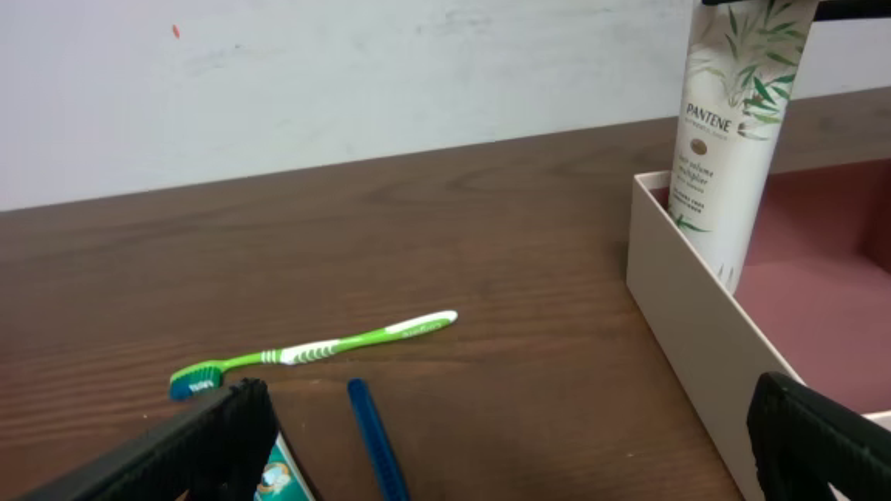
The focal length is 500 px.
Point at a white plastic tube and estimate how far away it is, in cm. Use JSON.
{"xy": [751, 31], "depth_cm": 22.7}
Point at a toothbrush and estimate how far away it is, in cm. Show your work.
Pixel: (197, 378)
Edges: (170, 386), (449, 310)
Span in pixels = √((449 − 170)² + (386 − 310)²) = 289 px
Physical span ≈ 18.1 cm
Distance = focal length × physical span ÷ span in pixels = 500 × 18.1 ÷ 289 = 31.3 cm
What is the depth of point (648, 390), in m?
0.294
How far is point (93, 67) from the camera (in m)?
0.505
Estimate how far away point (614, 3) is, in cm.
56.3
